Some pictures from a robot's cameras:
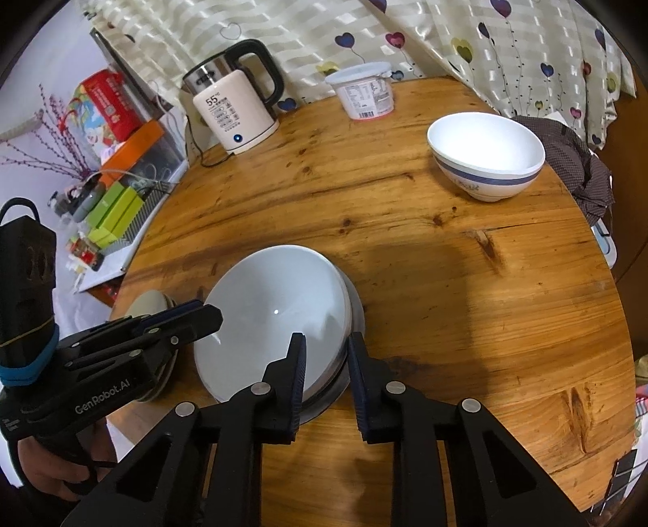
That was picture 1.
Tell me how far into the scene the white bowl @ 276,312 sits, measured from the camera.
approx. 185 mm

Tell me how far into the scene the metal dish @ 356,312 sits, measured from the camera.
approx. 142 mm

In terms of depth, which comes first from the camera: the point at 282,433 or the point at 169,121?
the point at 282,433

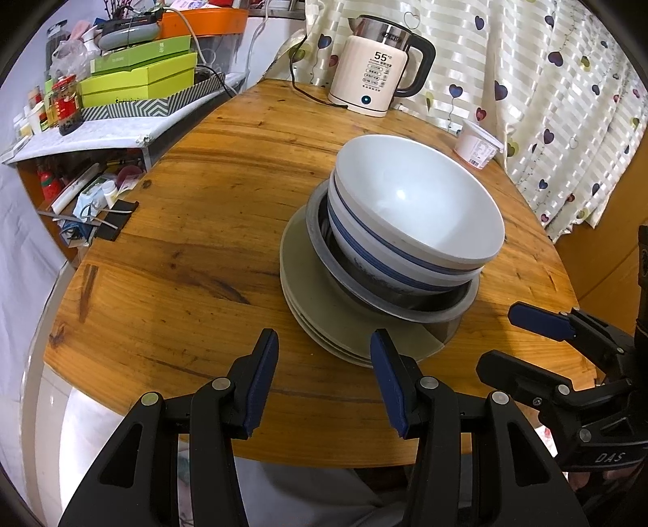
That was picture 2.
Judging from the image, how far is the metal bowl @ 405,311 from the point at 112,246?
approx. 239 mm

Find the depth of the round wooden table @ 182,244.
approx. 185 mm

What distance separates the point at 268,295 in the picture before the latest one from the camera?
approx. 185 mm

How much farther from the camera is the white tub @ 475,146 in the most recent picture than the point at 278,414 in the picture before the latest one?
359 mm

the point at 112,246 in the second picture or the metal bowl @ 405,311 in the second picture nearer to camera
the metal bowl @ 405,311 in the second picture

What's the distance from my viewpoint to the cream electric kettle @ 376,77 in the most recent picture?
approx. 393 mm

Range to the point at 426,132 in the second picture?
approx. 516 mm

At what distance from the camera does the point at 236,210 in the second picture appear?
approx. 218 mm

